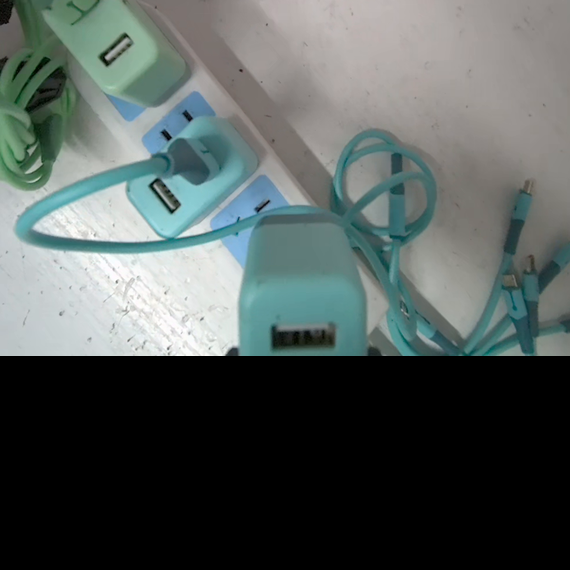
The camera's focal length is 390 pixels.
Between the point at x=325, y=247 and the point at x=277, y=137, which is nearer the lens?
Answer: The point at x=325, y=247.
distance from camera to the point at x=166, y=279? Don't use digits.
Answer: Twenty-two centimetres.
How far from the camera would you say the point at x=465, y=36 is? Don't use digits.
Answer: Twenty-one centimetres.
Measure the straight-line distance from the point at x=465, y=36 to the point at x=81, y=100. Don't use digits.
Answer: Twenty-one centimetres.
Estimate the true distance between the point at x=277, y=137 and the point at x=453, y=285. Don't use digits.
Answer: Twelve centimetres.
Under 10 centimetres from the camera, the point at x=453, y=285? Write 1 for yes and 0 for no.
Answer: 0
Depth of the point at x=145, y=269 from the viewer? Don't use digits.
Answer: Twenty-two centimetres.
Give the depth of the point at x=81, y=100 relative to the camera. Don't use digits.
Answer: Twenty-one centimetres.
